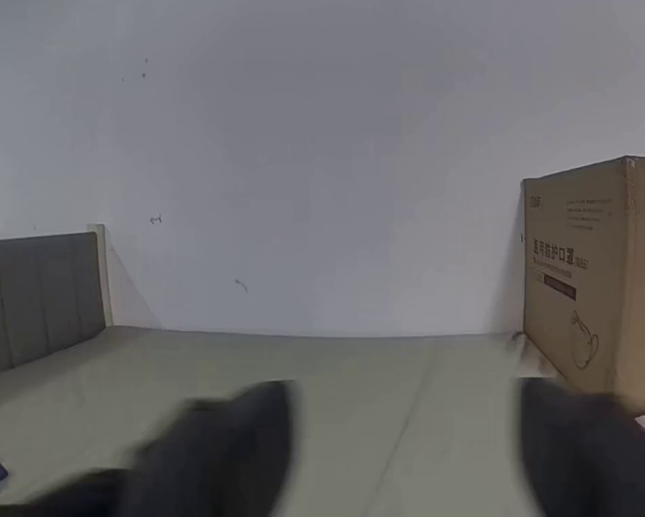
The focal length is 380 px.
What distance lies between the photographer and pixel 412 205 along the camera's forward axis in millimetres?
1162

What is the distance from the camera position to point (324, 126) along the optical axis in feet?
3.885

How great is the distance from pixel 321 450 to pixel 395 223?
754mm

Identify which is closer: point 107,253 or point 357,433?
point 357,433

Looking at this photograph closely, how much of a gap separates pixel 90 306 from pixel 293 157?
3.040ft

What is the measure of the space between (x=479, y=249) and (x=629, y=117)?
0.731 meters

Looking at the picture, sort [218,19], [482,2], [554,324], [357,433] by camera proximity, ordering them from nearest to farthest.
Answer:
[357,433]
[554,324]
[482,2]
[218,19]

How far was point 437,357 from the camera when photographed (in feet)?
3.248

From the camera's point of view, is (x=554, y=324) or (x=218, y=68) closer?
(x=554, y=324)

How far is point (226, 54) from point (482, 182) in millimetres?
987

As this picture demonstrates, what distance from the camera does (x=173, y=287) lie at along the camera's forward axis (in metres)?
1.357

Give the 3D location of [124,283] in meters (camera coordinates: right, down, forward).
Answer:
(-0.778, 0.108, 1.401)

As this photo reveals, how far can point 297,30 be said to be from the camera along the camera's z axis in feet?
3.812

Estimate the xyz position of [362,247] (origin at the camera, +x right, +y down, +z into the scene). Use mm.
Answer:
(125, -34, 1208)

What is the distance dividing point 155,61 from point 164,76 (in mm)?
88

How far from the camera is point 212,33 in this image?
1222 millimetres

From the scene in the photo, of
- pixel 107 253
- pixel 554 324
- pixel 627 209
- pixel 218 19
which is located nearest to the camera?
pixel 627 209

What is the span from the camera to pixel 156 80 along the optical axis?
50.54 inches

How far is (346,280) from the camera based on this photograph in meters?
1.231

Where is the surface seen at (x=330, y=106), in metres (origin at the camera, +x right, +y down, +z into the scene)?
(0.015, -0.482, 1.172)

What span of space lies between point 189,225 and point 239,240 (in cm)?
20.0

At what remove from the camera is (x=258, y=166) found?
48.88 inches

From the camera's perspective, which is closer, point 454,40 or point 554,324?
point 554,324
